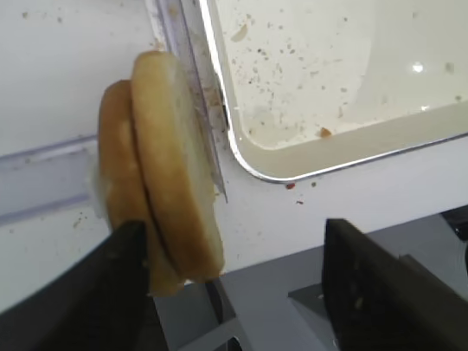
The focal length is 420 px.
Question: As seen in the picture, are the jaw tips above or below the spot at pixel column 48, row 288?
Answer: In the picture, the jaw tips are above the spot at pixel column 48, row 288.

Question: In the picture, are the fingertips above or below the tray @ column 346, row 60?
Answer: In the picture, the fingertips are below the tray @ column 346, row 60.

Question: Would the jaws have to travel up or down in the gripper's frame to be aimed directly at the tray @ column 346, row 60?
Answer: Shift up.

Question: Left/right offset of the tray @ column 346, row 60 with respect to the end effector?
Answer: Something like 6.1 cm right.

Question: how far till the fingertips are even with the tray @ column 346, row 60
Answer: It's 12.7 cm.

